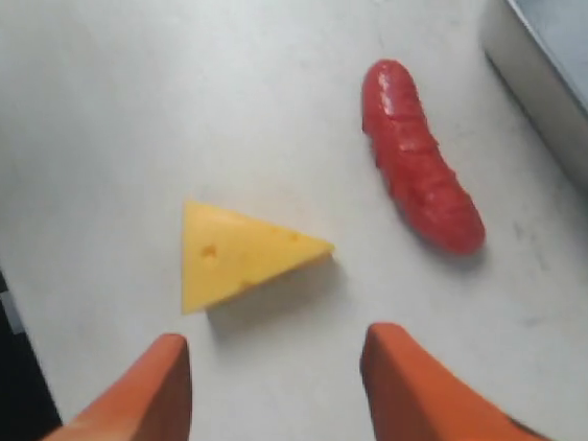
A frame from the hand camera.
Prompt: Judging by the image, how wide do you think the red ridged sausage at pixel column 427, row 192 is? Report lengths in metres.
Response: 0.027 metres.

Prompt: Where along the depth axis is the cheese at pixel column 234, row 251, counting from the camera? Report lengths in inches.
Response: 8.7 inches.

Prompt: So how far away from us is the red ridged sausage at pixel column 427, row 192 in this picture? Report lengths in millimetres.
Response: 229 millimetres.

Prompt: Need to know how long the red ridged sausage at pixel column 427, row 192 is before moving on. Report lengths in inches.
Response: 3.8 inches.

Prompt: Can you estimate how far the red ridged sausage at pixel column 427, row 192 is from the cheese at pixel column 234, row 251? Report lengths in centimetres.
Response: 8.9 centimetres.

